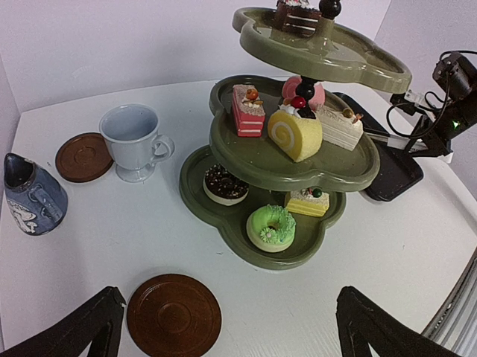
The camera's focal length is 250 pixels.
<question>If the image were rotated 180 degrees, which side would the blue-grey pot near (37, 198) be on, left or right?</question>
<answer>right</answer>
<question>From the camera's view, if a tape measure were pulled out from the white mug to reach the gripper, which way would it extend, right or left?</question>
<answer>right</answer>
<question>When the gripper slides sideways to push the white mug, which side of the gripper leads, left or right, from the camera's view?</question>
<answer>left</answer>
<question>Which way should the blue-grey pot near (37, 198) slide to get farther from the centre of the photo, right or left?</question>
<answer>left</answer>
